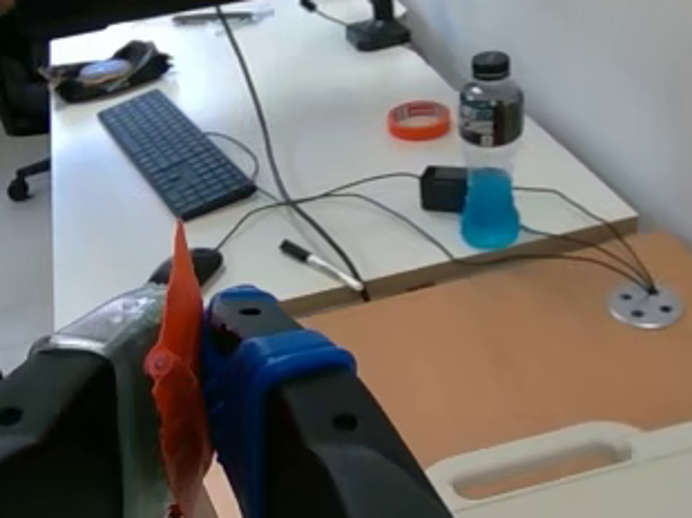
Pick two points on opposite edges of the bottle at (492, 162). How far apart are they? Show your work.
Physical size ≈ 22.7 cm
Opposite edges: (492, 52), (492, 248)
Apparent size = 248 - 52 = 196 px
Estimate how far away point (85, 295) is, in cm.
104.0
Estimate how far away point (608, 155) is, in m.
1.12
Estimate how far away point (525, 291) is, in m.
0.96
